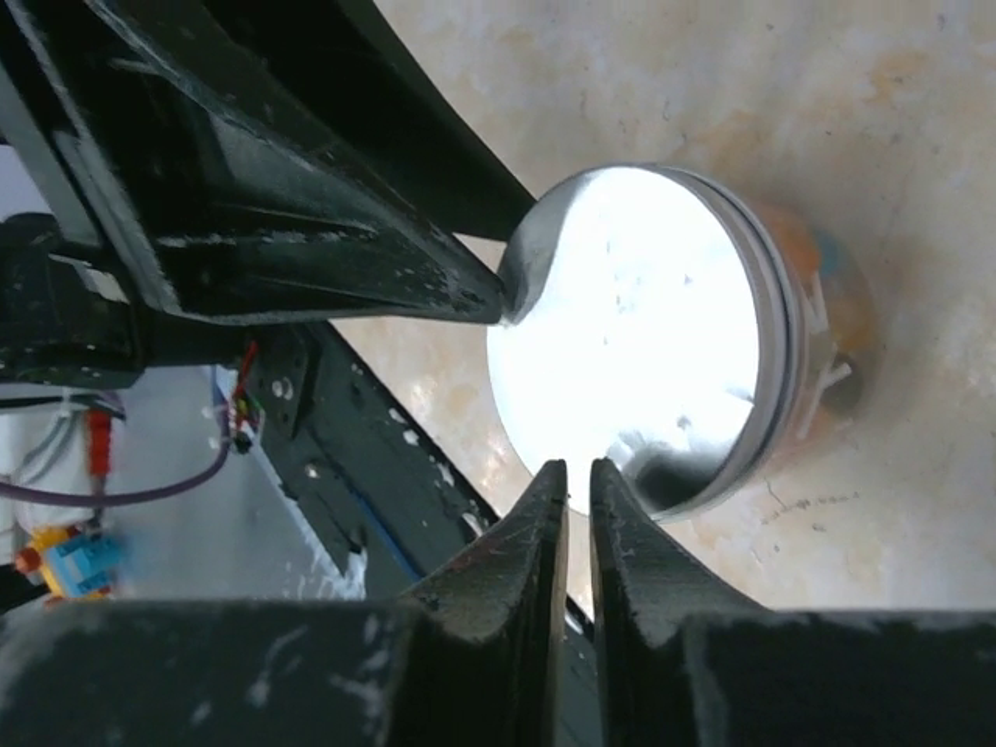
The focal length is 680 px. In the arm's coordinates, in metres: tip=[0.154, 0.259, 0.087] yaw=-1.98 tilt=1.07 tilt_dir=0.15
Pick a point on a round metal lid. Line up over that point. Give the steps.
Round metal lid: pixel (623, 349)
Where the gripper would land: (756, 441)
Offset right in the picture ≈ 0.005 m, ignoring height (the point only appears left of the landing spot because of the viewpoint)
Offset up in the picture ≈ 0.027 m
Picture right, in the arm's axes = (cos(yaw), sin(yaw)) = (cos(-1.98), sin(-1.98)) = (-0.398, -0.917)
Picture up, in the arm's axes = (-sin(yaw), cos(yaw)) = (0.917, -0.398)
Move = offset right · picture right + offset up · picture up = 0.005 · (-0.398, -0.917) + 0.027 · (0.917, -0.398) = (0.023, -0.015) m
New position = tip + move = (0.154, 0.259) + (0.023, -0.015) = (0.177, 0.244) m
Length of the move = √(0.023² + (-0.015)²) = 0.027 m
Lined up already (within 0.02 m)? 0.027 ≥ 0.02, so no
